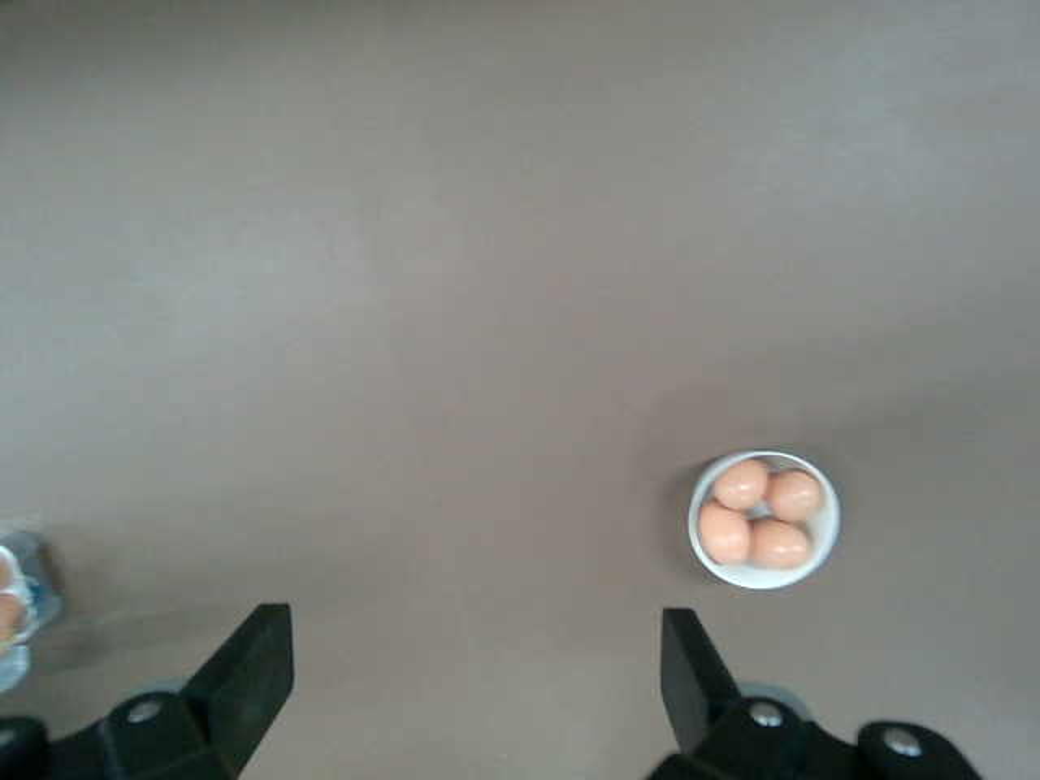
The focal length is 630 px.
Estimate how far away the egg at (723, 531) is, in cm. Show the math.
Real size ~ 4.6 cm
Edges: (723, 507), (723, 564)
Apparent size = 564 - 507 = 57 px
Depth = focal length * real size / apparent size = 630 * 4.6 / 57 = 50.8 cm
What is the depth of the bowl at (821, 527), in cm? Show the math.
Real size ~ 12.1 cm
Edges: (689, 520), (839, 520)
Apparent size = 839 - 689 = 150 px
Depth = focal length * real size / apparent size = 630 * 12.1 / 150 = 50.8 cm
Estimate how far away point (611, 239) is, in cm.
51.8
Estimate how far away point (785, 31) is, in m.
0.483
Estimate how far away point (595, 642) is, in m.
0.583
